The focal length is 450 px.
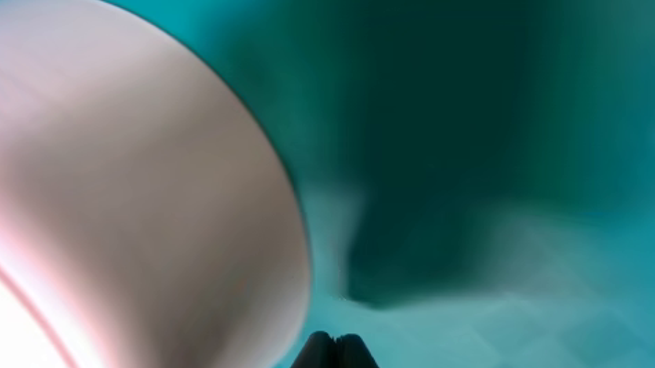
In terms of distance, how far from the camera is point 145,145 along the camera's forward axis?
0.075 m

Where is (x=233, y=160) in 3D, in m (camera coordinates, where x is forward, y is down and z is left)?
(0.088, -0.005, 0.018)

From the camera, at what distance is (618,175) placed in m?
0.078

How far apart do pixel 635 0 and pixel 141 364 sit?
0.095 meters

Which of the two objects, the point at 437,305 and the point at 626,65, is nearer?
the point at 626,65

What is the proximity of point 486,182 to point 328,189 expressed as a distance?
3.2 centimetres

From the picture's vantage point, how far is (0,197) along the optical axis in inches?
2.39

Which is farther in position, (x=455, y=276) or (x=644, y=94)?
(x=455, y=276)

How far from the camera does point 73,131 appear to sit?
69 millimetres

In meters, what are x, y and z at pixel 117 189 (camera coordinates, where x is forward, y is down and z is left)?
(0.070, 0.001, 0.033)

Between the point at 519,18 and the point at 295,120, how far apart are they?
4.5 cm

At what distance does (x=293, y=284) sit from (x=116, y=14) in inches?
2.68

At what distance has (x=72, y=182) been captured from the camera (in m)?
0.066

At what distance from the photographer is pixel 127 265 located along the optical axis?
0.068 metres

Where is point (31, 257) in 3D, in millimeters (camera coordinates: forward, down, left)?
(62, 10, 41)

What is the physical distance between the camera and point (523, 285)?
0.092m

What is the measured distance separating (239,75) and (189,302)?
0.151 feet

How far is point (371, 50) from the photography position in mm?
83

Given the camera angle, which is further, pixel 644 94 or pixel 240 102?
pixel 240 102

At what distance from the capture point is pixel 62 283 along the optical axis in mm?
63

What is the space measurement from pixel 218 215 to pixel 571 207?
66mm
